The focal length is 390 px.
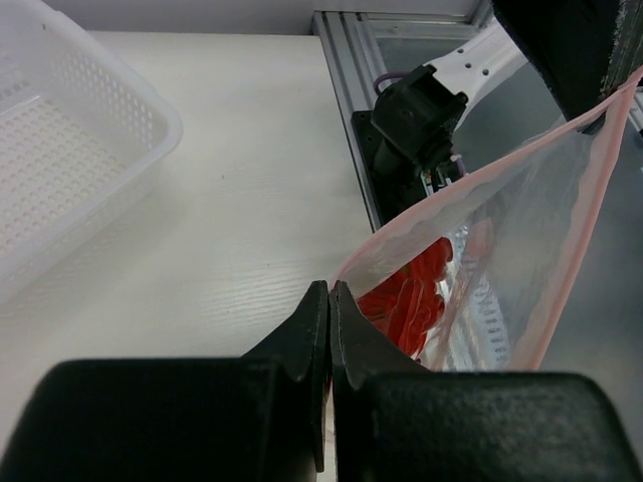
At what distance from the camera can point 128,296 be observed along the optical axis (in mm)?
393

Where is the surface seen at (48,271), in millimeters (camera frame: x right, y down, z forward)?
(-275, 30, 384)

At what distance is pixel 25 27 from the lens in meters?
0.409

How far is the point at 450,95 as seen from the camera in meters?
0.391

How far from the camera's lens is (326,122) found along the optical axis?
53.5 cm

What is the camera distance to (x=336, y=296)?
5.04 inches

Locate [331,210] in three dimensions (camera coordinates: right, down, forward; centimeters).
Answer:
(0.5, -3.8, 47.9)

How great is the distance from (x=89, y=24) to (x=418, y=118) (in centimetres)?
48.9

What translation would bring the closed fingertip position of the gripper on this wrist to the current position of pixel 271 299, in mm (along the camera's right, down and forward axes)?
(-59, 43, 270)

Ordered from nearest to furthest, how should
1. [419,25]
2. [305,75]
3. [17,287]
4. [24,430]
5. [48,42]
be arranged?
[24,430] → [17,287] → [48,42] → [305,75] → [419,25]

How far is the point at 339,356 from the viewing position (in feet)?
0.268

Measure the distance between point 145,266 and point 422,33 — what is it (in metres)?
0.570

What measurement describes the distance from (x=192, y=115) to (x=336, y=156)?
0.625 feet

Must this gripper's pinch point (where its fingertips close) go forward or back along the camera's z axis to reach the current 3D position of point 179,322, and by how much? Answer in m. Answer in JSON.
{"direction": "forward", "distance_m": 0.242}

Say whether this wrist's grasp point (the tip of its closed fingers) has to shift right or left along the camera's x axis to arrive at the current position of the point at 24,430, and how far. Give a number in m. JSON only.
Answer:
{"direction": "left", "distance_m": 0.025}

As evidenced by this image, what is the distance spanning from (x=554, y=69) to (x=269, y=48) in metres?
0.506

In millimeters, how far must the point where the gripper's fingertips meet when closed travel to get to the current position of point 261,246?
302

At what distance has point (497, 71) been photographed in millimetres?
403

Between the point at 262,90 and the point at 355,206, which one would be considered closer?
the point at 355,206

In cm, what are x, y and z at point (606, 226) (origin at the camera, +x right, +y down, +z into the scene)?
(39.7, -2.2, 55.1)

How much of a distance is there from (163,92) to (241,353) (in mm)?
350

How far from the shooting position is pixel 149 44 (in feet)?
1.754

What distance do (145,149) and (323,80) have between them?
0.899ft

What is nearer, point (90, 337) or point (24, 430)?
point (24, 430)

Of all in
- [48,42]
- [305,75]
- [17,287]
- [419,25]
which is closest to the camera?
[17,287]

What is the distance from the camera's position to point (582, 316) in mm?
482

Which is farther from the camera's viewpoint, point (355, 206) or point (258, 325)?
point (355, 206)
